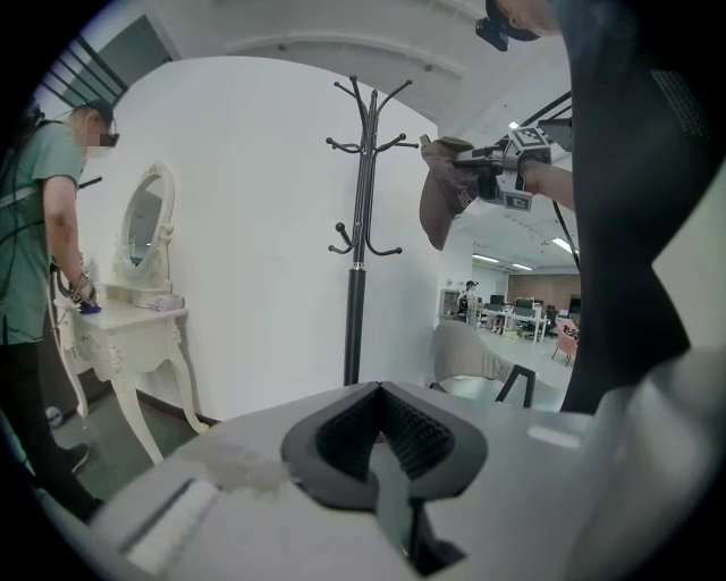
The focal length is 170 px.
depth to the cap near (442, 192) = 30.3 cm
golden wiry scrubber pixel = Not in view
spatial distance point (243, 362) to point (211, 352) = 17.2 cm
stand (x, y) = (361, 228)
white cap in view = No
